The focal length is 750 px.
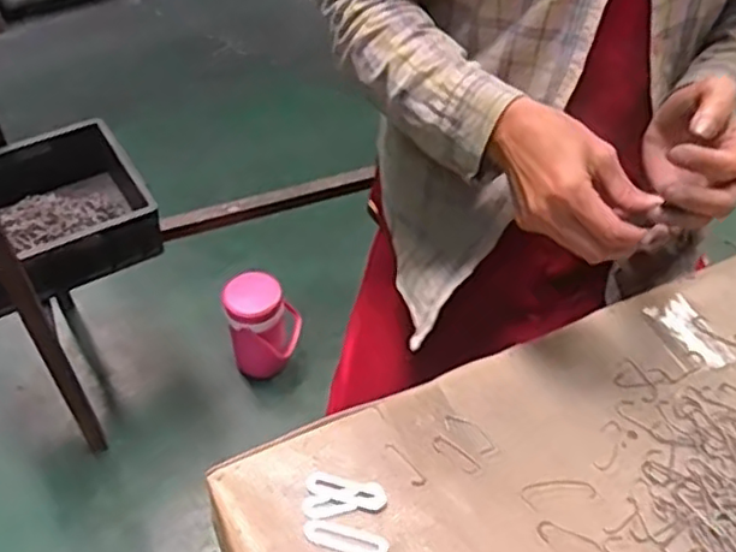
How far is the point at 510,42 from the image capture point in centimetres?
59.8

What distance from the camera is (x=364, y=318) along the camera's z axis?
0.812 meters

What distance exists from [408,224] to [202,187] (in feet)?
4.512

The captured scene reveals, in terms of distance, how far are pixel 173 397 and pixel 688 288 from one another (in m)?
1.124

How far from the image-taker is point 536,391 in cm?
57.7

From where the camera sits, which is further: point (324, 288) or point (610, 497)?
point (324, 288)

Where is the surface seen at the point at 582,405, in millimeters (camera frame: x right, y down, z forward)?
(163, 99, 570)

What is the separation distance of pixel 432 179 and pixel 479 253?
0.095 m

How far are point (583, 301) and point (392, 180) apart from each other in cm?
22.3

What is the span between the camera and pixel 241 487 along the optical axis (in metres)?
0.516

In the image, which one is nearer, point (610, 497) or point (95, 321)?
point (610, 497)

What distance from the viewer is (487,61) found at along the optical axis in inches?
24.31

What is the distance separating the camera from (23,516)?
1419 millimetres

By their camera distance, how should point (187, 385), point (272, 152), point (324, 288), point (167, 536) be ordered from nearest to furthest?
point (167, 536), point (187, 385), point (324, 288), point (272, 152)

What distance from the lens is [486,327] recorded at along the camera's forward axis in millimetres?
724

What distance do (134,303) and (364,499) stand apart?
1.291 m

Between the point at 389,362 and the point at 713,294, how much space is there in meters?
0.298

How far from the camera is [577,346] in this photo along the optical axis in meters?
0.605

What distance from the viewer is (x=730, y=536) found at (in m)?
0.501

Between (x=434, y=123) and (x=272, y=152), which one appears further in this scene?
(x=272, y=152)

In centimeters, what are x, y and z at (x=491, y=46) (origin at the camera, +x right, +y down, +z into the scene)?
(10.0, -18.6, 61.9)

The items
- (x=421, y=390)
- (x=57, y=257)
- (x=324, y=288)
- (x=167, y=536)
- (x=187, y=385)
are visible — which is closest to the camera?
(x=421, y=390)

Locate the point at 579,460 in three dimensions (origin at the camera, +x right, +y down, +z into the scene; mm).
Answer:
(152, 132, 538)
